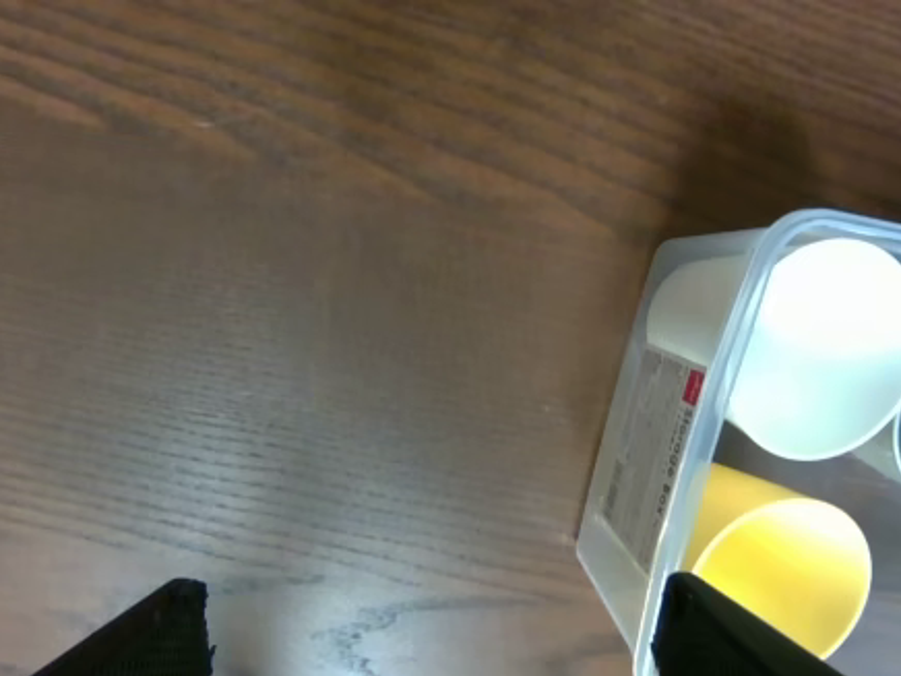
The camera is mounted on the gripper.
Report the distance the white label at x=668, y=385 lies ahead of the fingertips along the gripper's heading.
0.159 m
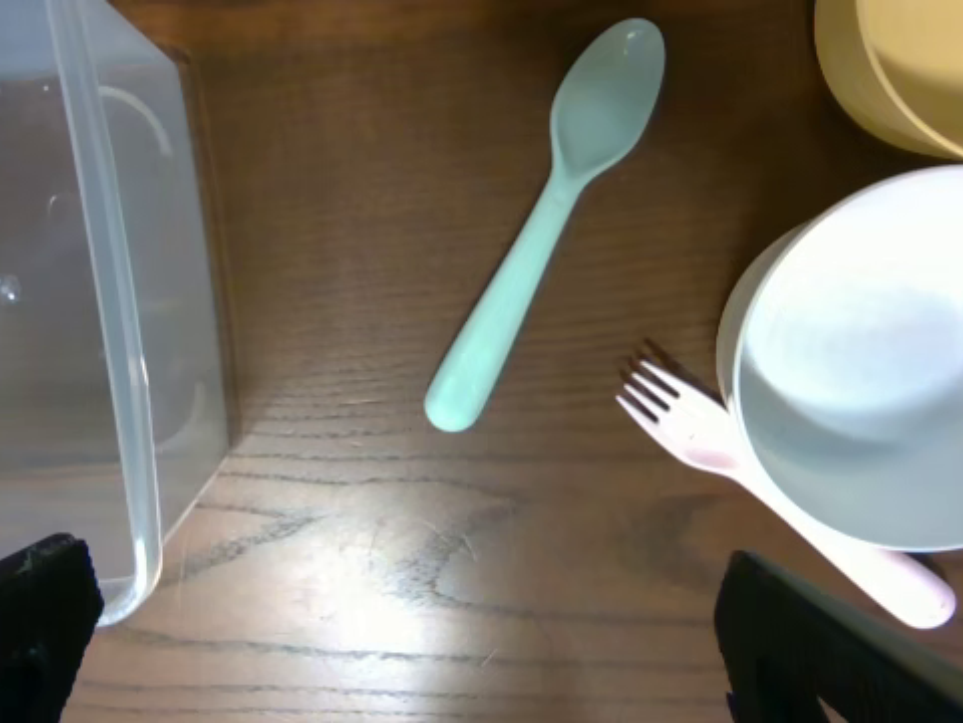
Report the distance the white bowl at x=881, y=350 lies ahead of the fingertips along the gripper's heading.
0.150 m
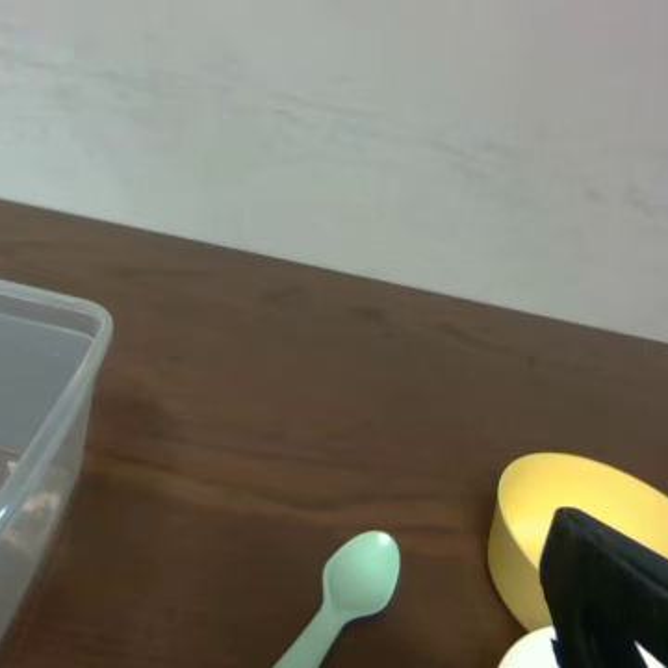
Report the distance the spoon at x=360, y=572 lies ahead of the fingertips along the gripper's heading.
0.149 m
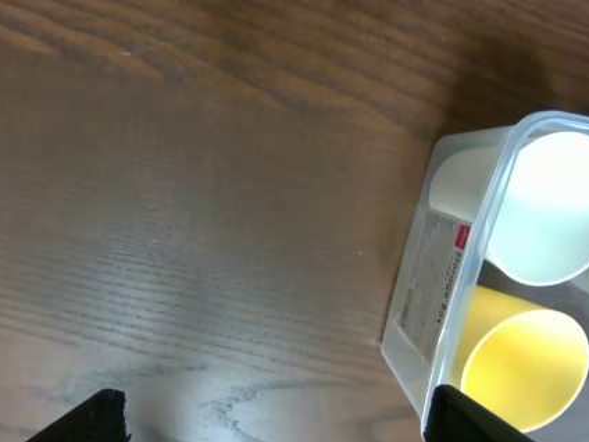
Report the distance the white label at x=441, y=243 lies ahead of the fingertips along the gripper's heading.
0.163 m
